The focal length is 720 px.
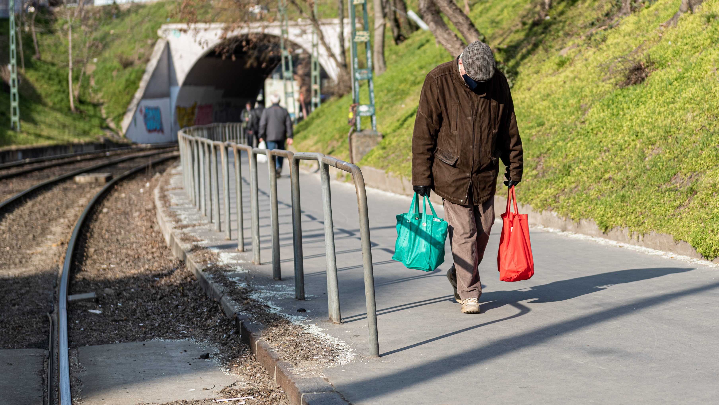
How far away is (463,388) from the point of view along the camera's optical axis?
3559 millimetres

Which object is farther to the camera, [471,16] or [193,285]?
[471,16]

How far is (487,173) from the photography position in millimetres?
4840

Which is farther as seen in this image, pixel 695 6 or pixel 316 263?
pixel 695 6

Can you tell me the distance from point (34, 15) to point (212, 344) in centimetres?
4560

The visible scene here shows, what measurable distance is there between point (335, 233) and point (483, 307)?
3958mm

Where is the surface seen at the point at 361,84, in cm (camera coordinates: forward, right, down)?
(2564, 8, -417)

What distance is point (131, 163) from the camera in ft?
87.1

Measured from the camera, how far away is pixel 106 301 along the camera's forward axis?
7.12m

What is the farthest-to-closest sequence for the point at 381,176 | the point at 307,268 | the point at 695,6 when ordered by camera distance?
the point at 381,176 > the point at 695,6 > the point at 307,268

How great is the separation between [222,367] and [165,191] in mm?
10464

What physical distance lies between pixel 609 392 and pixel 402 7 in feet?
82.0

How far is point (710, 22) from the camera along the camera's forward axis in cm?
1016

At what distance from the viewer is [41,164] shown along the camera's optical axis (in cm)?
2505

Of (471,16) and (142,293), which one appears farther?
(471,16)

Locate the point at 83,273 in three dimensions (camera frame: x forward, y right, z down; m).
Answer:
(8.61, -3.29, 0.85)

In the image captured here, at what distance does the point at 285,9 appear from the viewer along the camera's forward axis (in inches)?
1137

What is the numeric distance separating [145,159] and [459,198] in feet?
82.3

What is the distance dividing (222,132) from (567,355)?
3209cm

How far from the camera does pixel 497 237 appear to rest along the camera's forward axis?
8242 millimetres

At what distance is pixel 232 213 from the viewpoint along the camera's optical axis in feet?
35.6

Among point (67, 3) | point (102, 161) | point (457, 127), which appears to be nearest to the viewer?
point (457, 127)

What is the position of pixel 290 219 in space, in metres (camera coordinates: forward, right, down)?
(10.33, -0.98, 0.24)
